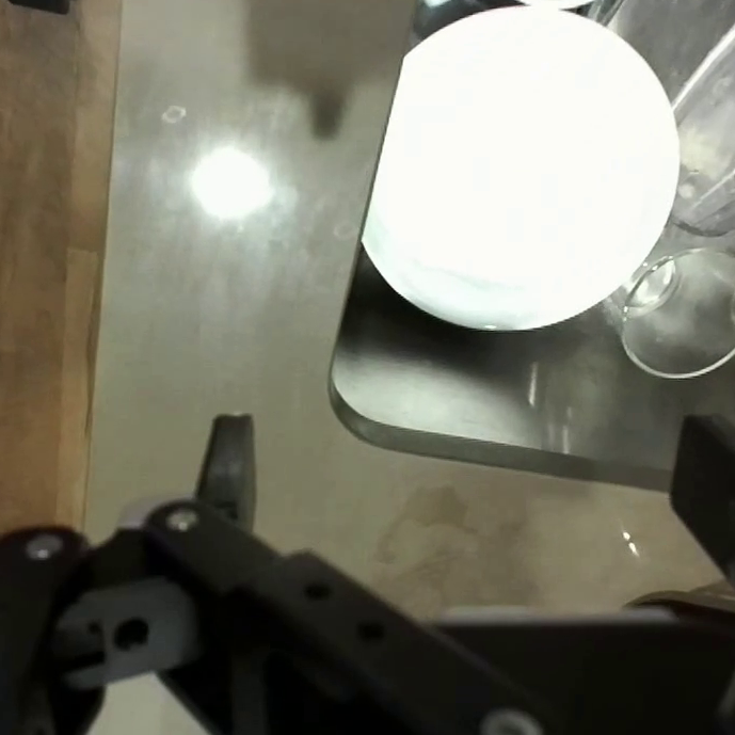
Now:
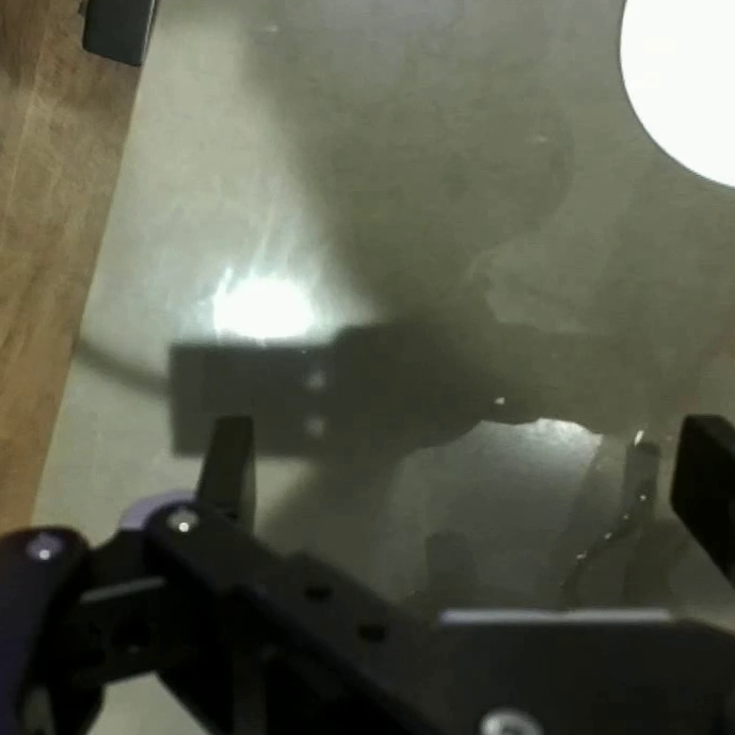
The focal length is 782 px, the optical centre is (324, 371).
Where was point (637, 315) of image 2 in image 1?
[366, 506]
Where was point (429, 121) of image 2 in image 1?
hidden
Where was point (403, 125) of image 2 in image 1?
hidden
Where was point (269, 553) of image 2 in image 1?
on the gripper
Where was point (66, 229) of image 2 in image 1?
[28, 165]
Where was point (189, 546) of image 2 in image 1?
on the gripper
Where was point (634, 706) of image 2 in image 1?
on the gripper
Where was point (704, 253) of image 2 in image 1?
[394, 478]
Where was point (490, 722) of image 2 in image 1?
on the gripper
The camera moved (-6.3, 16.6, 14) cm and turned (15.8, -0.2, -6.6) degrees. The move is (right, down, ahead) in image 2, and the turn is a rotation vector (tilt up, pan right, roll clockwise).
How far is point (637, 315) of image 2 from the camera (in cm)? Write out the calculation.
Same point in image 1: (366, 506)
Lens distortion: small
With the camera's turn undone = (366, 506) rotated by (-15.8, 0.2, 6.6) degrees = (342, 750)
Shift in y = 750 - 315 = 435 px
Pixels from centre = 750 - 371 = 379 px
Depth = (focal length * move down - pixels from centre * move ahead) / shift = (782 * 16.6 - 379 * 14) / 435 = (12981.2 - 5306) / 435 = 7675.2 / 435 = 17.6 cm
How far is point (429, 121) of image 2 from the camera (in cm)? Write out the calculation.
Same point in image 1: hidden, so can't triangulate
Depth ~ 16.9 cm
